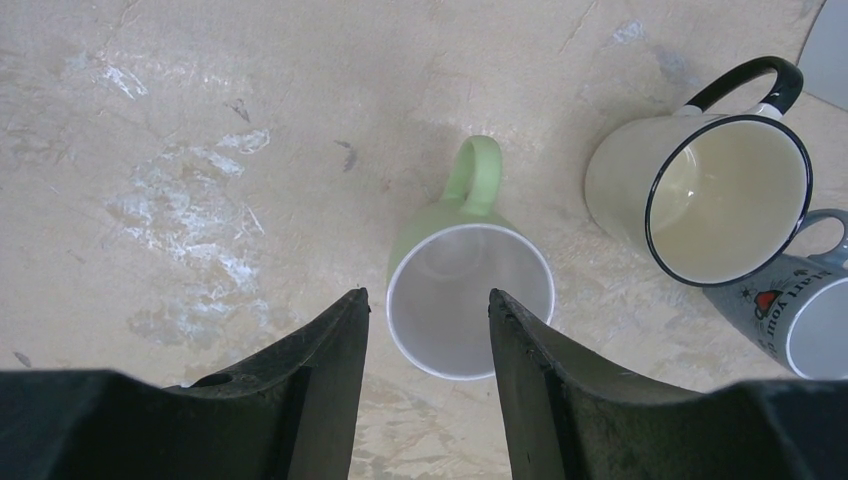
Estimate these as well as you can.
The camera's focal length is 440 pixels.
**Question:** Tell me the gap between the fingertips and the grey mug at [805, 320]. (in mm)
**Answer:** 234 mm.

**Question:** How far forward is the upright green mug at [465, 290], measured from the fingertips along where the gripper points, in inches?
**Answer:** 3.9 in.

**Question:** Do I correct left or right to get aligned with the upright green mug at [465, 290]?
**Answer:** Right.

